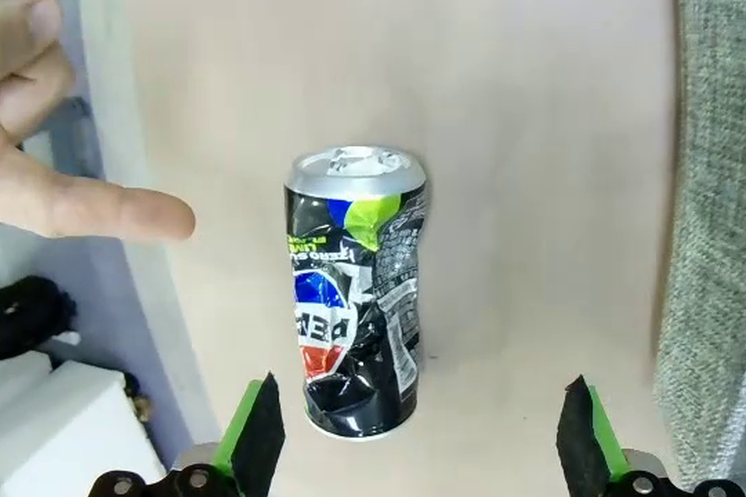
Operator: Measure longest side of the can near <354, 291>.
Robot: 0.118 m
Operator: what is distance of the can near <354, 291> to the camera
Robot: 0.180 m
